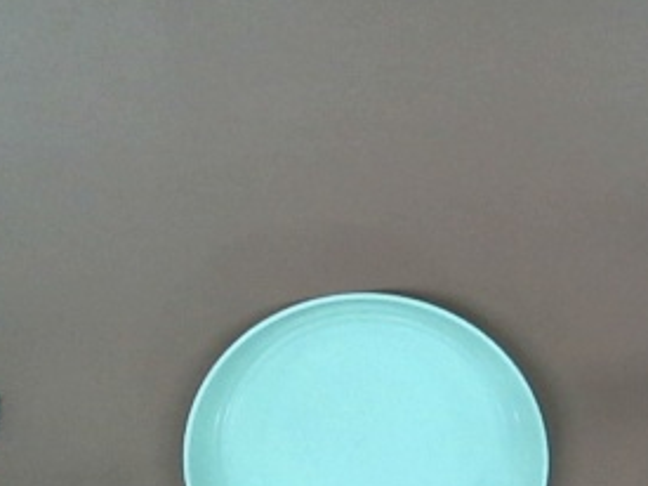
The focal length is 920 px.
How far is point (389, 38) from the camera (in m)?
0.45
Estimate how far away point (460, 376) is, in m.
0.51
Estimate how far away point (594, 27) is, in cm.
45.6
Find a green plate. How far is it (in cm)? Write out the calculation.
Location: (366, 458)
Edge pixels: (182, 460), (550, 460)
Size in the image = 550 - 182 = 368 px
Physical size ≈ 20.0 cm
Distance from the camera = focal length · physical size / size in the image = 920 · 20.0 / 368 = 50.0 cm
